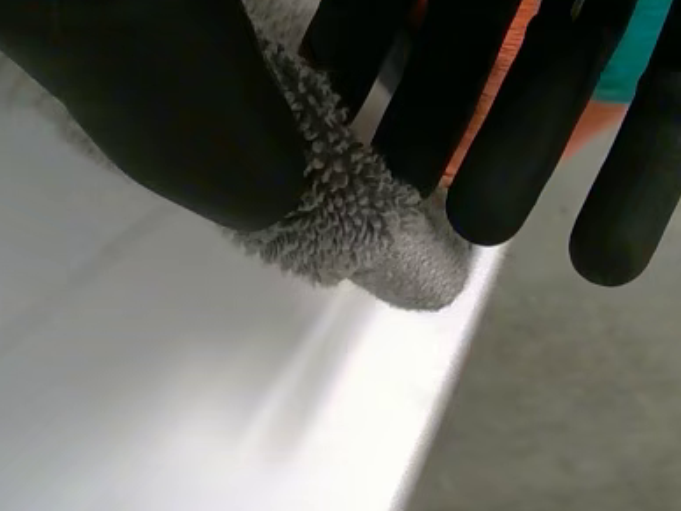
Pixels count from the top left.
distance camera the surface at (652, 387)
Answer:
80.3 centimeters
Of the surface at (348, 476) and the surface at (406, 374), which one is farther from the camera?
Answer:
The surface at (406, 374)
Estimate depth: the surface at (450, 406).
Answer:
96.4 centimeters
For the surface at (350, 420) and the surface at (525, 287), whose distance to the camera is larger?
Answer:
The surface at (525, 287)
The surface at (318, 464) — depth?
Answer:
22.8 centimeters
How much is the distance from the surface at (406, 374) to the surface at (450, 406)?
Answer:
72.3 centimeters
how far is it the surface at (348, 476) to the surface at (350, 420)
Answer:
1.9 centimeters
